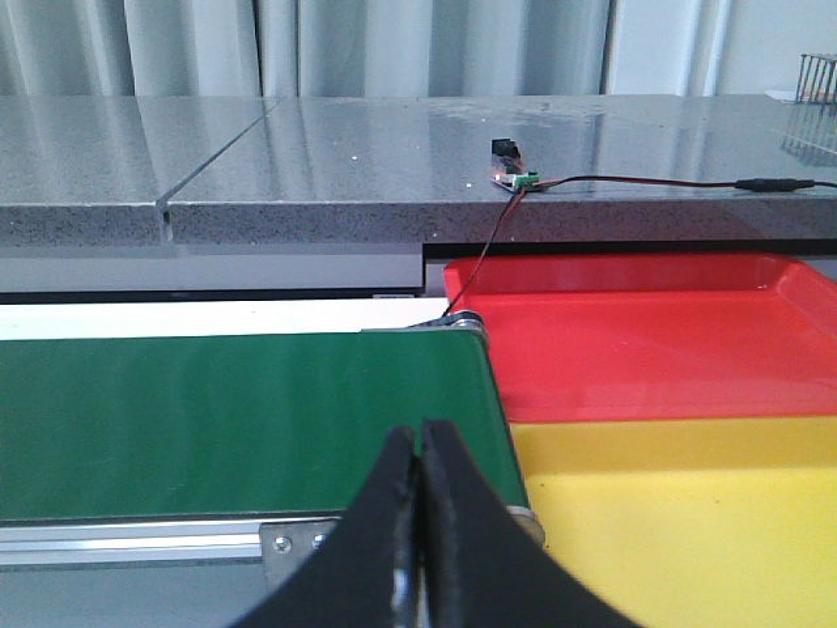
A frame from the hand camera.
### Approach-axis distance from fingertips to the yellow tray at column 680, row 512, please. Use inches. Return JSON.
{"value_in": 7.1}

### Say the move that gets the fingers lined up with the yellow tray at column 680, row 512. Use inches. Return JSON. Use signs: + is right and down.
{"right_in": 5.5, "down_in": 6.1}

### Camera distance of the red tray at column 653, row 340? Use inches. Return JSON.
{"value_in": 20.1}

